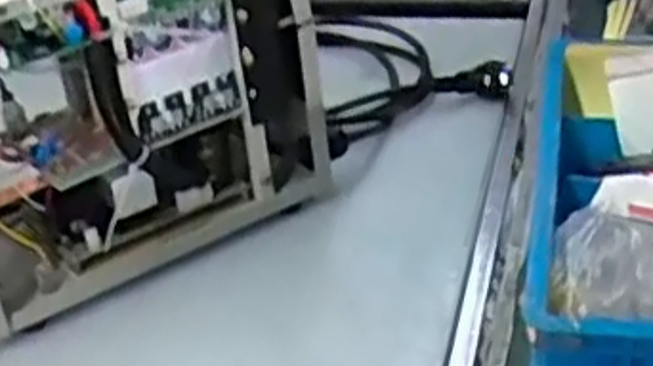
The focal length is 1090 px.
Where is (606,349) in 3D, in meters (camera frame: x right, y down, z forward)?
(0.142, 0.084, 0.552)

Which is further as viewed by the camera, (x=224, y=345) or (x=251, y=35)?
(x=251, y=35)

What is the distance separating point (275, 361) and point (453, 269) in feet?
0.570

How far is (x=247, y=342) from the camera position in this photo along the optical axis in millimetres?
697

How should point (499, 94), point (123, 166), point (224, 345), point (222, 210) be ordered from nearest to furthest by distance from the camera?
point (224, 345), point (123, 166), point (222, 210), point (499, 94)

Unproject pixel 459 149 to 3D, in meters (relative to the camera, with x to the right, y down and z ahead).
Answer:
(0.114, -0.029, 0.931)

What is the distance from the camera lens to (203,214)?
0.850 m

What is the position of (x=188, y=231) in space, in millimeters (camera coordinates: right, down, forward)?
(-107, 38, 847)

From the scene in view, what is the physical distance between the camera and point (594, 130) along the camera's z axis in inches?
31.34

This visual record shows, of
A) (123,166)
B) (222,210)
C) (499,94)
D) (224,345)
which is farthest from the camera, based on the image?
(499,94)

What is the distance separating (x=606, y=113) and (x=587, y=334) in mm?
316

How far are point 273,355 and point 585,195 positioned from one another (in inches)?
8.96

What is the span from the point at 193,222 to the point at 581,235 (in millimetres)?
340

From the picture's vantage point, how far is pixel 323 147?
85.5 centimetres

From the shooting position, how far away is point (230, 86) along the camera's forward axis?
810mm

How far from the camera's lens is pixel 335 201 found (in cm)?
87.1

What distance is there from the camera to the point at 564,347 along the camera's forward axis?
0.561 meters

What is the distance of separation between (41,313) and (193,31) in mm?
229

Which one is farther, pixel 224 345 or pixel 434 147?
pixel 434 147

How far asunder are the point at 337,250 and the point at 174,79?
0.175m

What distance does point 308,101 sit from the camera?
83.9cm

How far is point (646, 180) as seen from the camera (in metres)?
0.701

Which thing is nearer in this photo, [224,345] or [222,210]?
[224,345]
